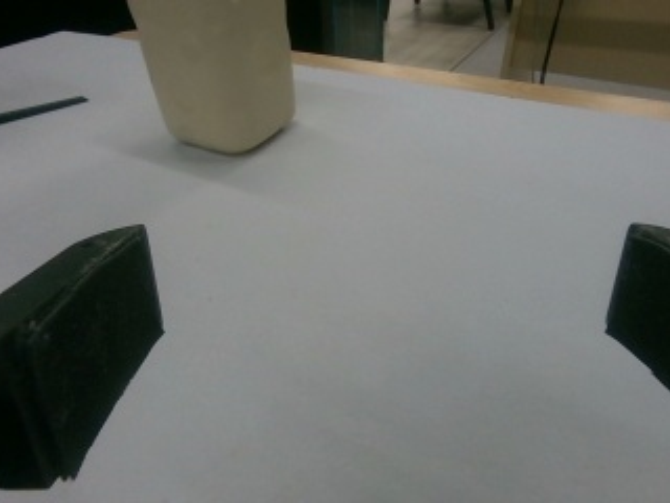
Operator: Figure out whether the cup @ [218, 72] or the brush @ [3, 118] is nearer the camera.
Robot: The cup.
Operator: Figure out whether the spot at pixel [147, 93] or the spot at pixel [292, 110] is nearer the camera.
Robot: The spot at pixel [292, 110].
Operator: Figure out whether the spot at pixel [518, 57] or the spot at pixel [258, 353] is nearer the camera.
Robot: The spot at pixel [258, 353].
Operator: distance camera the spot at pixel [543, 327]
Give it in cm.
Robot: Around 19.4 cm.
Operator: Please tell me the depth of the spot at pixel [220, 313] as seen from the camera. Give it in cm.
Robot: Around 21.5 cm.
Operator: Tell me the distance between the camera and the spot at pixel [589, 283]. Give it in cm.
Robot: Around 21.2 cm.
Operator: How much is the distance from the brush @ [3, 118] to the cup @ [218, 72]? Give it in cm.
Robot: Around 24.1 cm.
